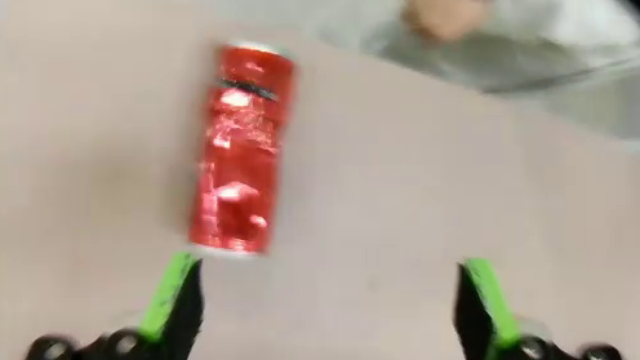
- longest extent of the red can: 13.0 centimetres
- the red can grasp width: 4.6 centimetres
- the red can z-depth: 28.4 centimetres
